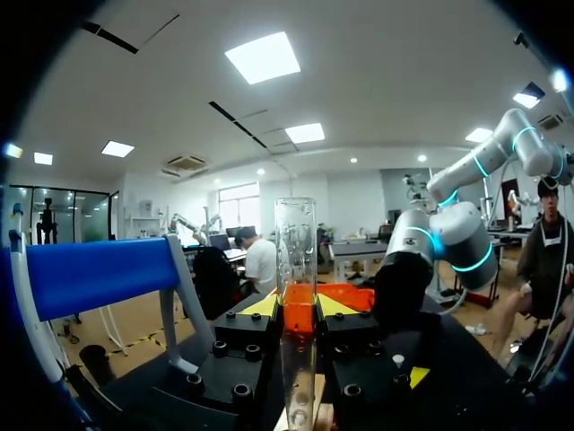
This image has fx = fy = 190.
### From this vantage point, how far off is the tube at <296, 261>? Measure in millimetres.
86 millimetres

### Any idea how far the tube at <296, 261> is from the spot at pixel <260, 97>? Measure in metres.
2.48 metres

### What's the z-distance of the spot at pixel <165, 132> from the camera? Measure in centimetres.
219 centimetres

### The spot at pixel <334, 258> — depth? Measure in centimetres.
172 centimetres

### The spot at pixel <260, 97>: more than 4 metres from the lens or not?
no

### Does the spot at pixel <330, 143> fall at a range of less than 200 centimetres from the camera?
no

